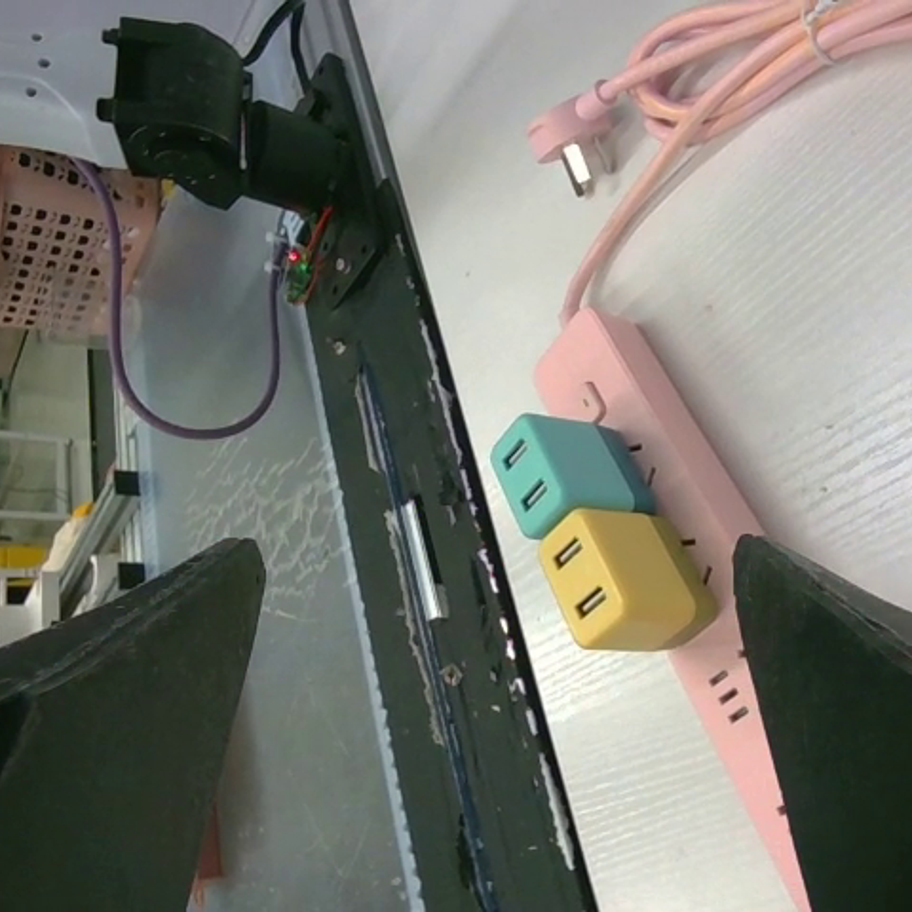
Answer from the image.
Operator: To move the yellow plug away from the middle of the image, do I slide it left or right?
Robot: right
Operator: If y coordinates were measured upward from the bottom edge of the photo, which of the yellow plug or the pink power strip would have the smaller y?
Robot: the yellow plug
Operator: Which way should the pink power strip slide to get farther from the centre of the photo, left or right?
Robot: right
